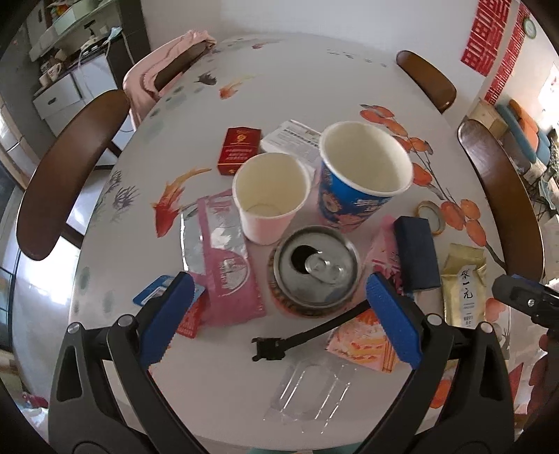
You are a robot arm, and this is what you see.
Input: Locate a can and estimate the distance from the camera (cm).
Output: (316, 271), 12.7 centimetres
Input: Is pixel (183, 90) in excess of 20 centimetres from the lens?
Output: Yep
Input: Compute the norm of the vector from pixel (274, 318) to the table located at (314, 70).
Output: Approx. 61.5 centimetres
